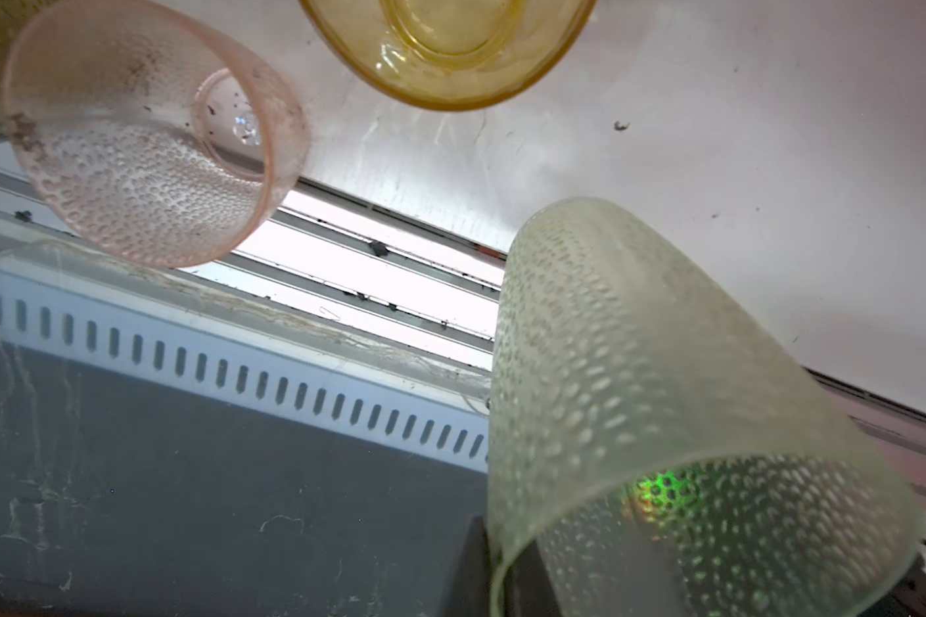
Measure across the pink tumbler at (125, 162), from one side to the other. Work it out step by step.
Physical size: about 7.4 cm
Edges: (83, 238), (203, 24)
Size in pixels = sqrt((203 - 83)^2 + (238 - 24)^2) = 245 px
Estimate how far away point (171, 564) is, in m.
0.295
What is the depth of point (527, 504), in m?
0.074
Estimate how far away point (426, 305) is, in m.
0.243
